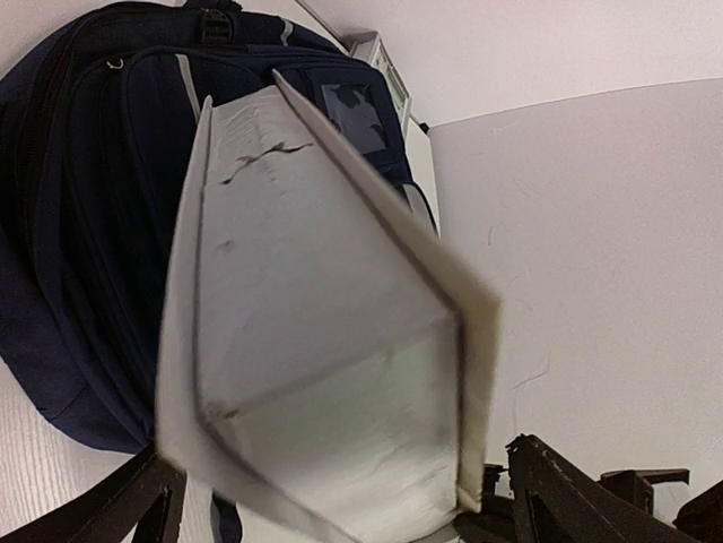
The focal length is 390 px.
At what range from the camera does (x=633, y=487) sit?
0.422 feet

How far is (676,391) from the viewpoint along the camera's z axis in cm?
58.1

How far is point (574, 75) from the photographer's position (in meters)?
0.682

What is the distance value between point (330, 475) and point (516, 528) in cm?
5.5

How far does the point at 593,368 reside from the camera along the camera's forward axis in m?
0.688

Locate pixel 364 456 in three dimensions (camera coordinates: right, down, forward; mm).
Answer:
(3, 45, 83)

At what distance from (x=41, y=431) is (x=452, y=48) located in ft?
2.571

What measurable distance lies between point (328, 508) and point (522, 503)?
53 millimetres

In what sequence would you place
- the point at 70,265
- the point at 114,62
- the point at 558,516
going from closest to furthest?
the point at 558,516, the point at 70,265, the point at 114,62

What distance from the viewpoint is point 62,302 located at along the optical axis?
0.127m

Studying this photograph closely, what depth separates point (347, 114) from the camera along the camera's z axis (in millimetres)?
369

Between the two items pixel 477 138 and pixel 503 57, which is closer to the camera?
pixel 503 57

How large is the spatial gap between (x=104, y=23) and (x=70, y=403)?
0.219 metres

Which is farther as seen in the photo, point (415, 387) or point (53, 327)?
point (53, 327)

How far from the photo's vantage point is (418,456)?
91 millimetres

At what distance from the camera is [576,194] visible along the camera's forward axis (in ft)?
2.458

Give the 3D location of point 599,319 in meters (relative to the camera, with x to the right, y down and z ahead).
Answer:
(0.526, 0.117, 0.697)

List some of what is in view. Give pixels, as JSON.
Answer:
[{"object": "white booklet", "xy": [316, 339]}]
